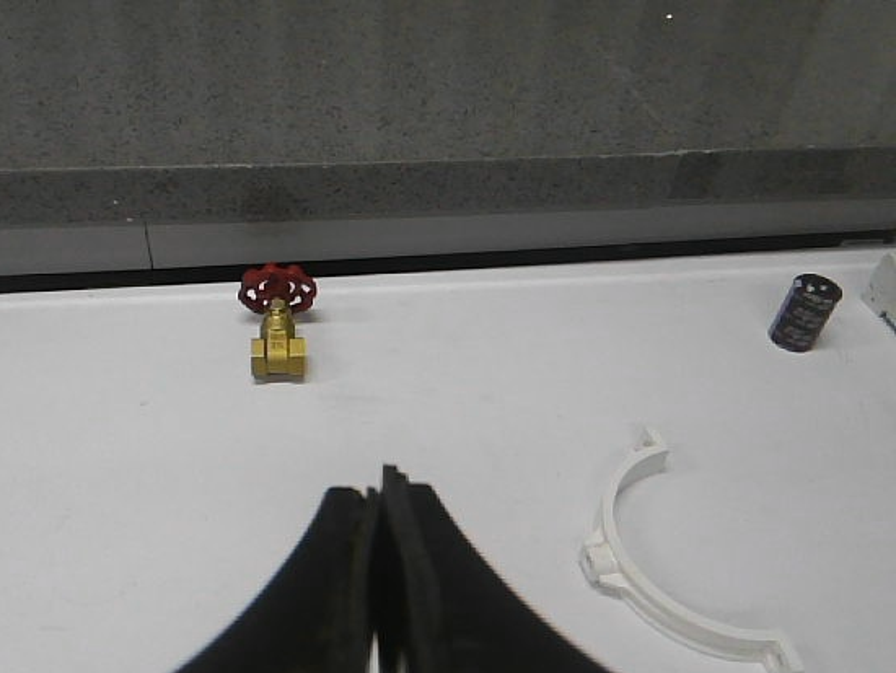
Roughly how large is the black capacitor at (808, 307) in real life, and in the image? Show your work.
Real size: about 5.3 cm
Endpoints: (787, 350), (823, 277)
Size in pixels = sqrt((823 - 787)^2 + (350 - 277)^2) = 81 px
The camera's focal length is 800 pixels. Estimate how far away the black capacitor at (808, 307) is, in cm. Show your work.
Depth = focal length * real size / size in pixels = 800 * 5.3 / 81 = 52.3 cm
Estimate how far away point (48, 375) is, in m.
0.504
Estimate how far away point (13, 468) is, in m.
0.451
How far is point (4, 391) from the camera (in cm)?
49.3
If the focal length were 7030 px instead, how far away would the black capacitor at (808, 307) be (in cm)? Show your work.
Depth = focal length * real size / size in pixels = 7030 * 5.3 / 81 = 460.0 cm
